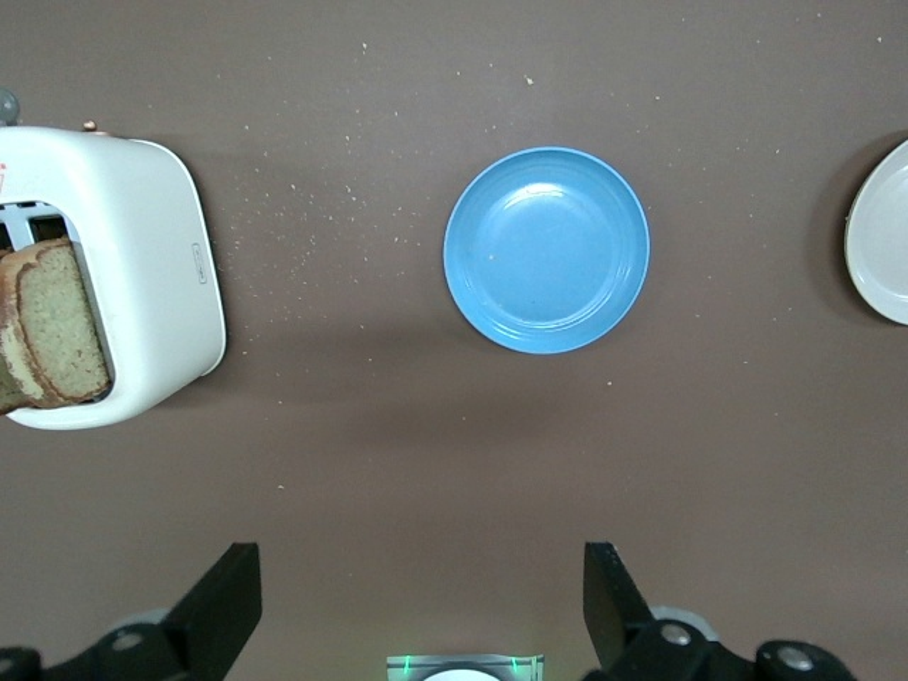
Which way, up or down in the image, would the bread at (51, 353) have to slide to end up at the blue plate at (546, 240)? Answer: Up
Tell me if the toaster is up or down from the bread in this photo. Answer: Up
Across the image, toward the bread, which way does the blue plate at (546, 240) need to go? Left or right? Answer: Left
